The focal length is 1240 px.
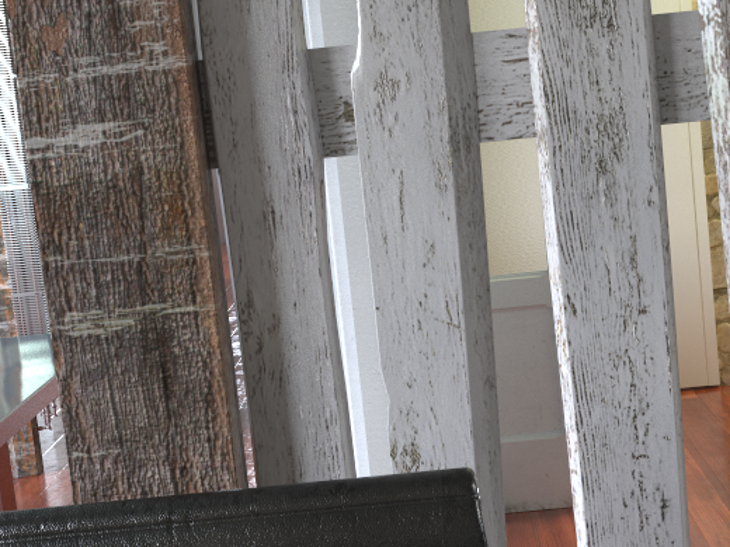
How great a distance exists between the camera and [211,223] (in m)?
1.33

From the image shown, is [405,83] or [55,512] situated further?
[405,83]

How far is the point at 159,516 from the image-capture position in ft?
3.48

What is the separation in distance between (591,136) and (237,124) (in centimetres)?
38

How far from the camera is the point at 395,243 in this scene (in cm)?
135

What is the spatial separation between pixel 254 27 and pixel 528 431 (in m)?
2.65

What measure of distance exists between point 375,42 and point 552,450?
8.67 ft

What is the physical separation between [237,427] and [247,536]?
34cm

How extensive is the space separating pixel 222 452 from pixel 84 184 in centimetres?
32

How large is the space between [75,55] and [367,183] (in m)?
0.33

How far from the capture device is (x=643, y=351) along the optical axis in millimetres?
1352

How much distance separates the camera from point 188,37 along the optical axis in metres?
1.30

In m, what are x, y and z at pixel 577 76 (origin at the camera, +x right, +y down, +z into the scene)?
(0.23, -0.21, 1.31)

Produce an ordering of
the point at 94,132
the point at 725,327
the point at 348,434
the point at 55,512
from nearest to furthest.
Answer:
the point at 55,512, the point at 94,132, the point at 348,434, the point at 725,327

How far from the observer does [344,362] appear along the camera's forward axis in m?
1.68

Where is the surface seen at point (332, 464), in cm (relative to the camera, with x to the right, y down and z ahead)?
(-4, 21, 138)

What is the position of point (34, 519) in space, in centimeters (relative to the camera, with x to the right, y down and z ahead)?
(-28, 21, 107)

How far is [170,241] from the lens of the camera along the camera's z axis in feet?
4.30

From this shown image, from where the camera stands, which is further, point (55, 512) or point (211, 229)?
point (211, 229)

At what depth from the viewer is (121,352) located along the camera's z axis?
1334mm

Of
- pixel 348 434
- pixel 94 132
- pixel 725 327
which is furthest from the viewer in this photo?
pixel 725 327

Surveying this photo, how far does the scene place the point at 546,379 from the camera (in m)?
3.76

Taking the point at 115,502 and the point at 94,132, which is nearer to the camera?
the point at 115,502
